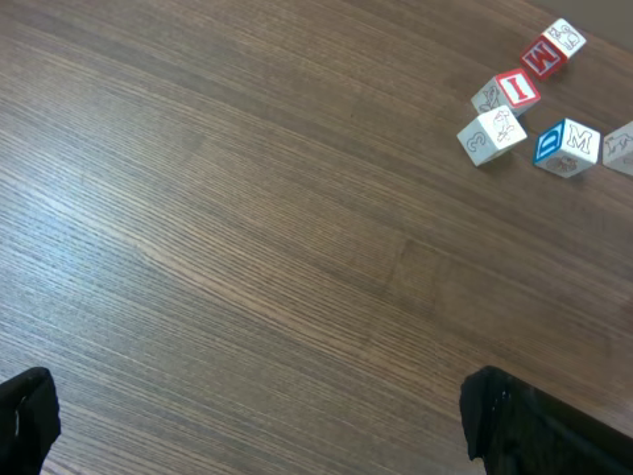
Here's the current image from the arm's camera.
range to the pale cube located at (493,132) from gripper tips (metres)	0.296
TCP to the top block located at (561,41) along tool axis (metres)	0.315
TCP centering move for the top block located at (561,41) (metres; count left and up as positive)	(-0.242, 0.065)
